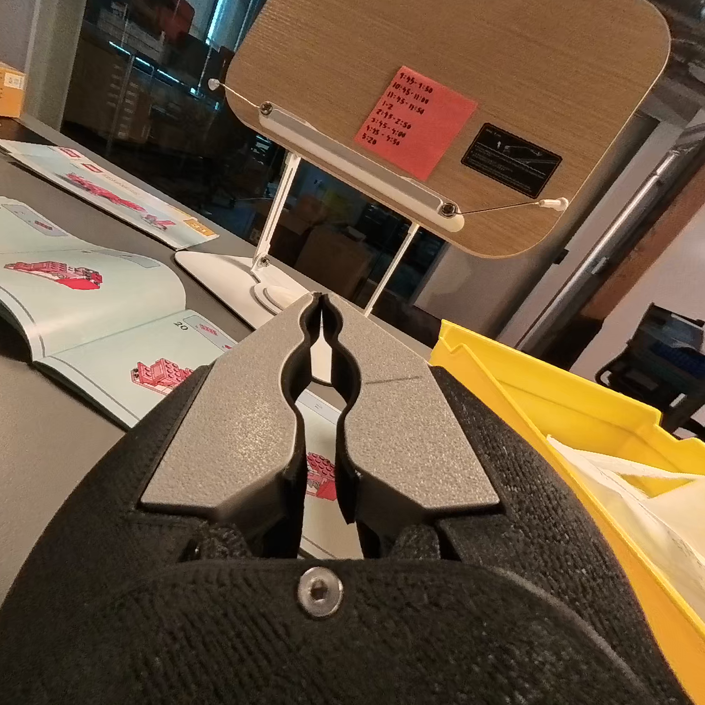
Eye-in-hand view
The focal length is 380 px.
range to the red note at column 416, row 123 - 32.7 centimeters
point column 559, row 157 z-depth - 31.3 centimeters
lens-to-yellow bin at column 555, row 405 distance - 30.7 centimeters
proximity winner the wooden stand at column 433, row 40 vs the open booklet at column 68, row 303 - the open booklet
